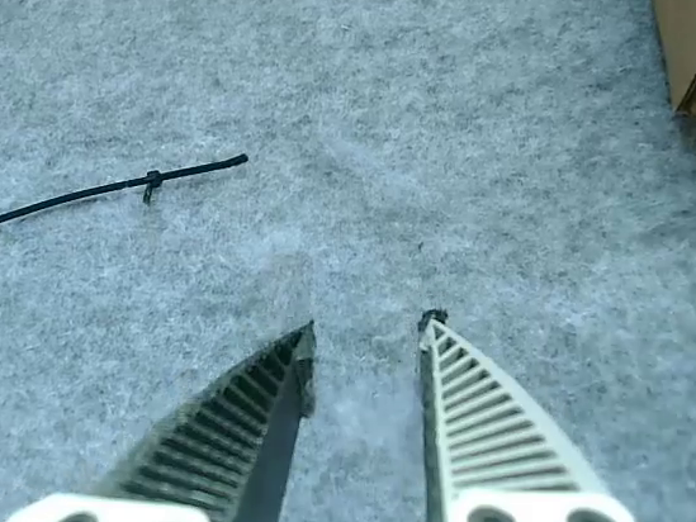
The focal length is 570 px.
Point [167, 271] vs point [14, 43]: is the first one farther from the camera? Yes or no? No.
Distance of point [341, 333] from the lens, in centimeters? 16.7 cm.
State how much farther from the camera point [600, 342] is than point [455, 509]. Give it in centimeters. 7.7 cm.
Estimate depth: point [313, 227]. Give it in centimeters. 18.1 cm.
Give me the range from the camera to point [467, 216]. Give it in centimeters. 17.3 cm.
